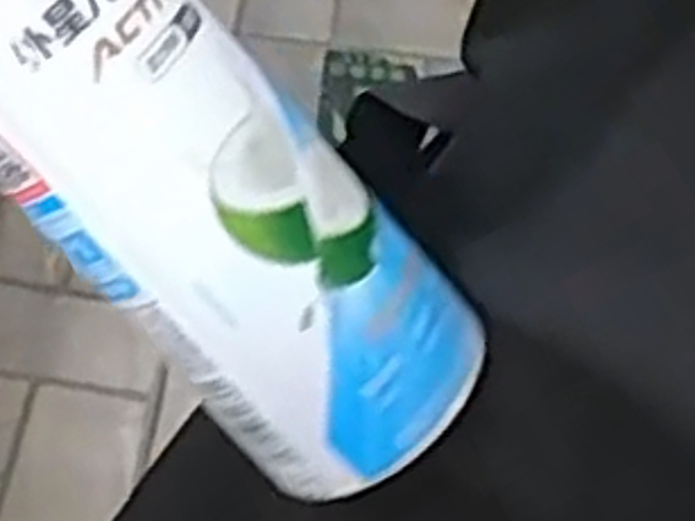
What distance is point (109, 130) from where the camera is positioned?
0.298 meters

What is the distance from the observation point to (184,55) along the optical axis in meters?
0.304

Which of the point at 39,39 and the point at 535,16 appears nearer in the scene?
the point at 39,39

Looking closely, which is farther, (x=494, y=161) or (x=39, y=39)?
(x=494, y=161)

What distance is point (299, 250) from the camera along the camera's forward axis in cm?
32.0

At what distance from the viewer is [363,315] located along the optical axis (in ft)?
1.078

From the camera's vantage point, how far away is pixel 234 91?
312mm

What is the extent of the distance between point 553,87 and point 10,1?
0.141 metres

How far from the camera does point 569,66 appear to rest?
351 millimetres

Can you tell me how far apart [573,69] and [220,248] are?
10.1 cm

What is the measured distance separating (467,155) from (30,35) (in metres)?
0.139

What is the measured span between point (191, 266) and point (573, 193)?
95mm

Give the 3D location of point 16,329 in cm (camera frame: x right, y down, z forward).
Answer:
(-42.0, 9.0, 172.1)

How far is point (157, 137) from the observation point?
0.993 feet

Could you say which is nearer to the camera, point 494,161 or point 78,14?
point 78,14

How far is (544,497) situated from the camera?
1.123ft

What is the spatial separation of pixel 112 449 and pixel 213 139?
1410 mm

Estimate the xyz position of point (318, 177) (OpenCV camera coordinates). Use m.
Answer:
(-0.007, -0.019, 0.326)

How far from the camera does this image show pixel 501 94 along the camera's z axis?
0.368 m

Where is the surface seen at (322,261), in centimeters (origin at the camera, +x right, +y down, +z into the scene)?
(-0.6, 0.0, 32.3)
